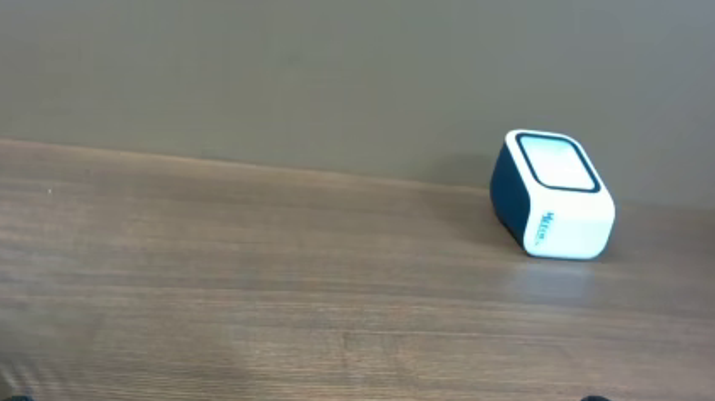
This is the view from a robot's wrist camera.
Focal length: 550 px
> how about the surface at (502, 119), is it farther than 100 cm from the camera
Nope
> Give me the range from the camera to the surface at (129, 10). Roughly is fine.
Roughly 53 cm
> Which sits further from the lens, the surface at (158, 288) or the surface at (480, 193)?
The surface at (480, 193)
